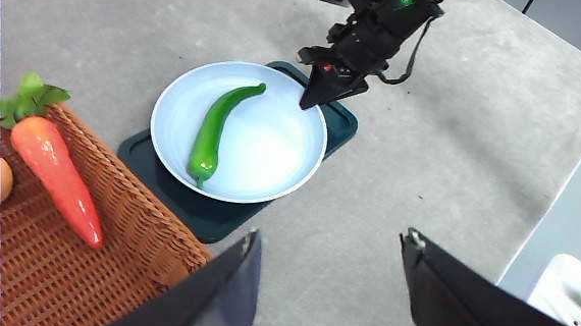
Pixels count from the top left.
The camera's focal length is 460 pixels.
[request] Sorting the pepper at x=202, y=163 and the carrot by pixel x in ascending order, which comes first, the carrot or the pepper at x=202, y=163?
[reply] The carrot
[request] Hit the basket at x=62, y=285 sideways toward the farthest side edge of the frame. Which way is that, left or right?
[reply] Right
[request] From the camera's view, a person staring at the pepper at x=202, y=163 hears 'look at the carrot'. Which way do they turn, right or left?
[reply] Left
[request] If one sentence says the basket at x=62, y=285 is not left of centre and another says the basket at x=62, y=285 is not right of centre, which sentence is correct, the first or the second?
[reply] The second
